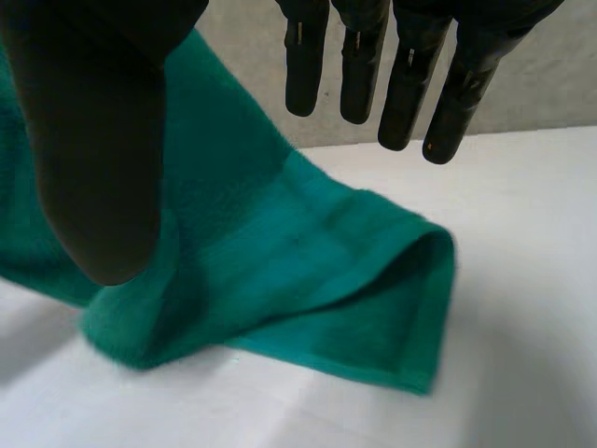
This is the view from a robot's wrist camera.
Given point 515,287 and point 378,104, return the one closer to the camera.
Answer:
Point 515,287 is closer.
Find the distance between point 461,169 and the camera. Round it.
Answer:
Roughly 0.45 m from the viewpoint.
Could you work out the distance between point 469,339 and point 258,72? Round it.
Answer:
The distance is about 0.69 m.
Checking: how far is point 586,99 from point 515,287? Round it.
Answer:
Approximately 0.42 m.
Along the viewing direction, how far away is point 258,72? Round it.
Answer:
Close to 0.76 m.
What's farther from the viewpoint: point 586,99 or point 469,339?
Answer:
Point 586,99 sits farther back.
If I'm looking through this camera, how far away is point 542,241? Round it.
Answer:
Roughly 0.27 m from the viewpoint.
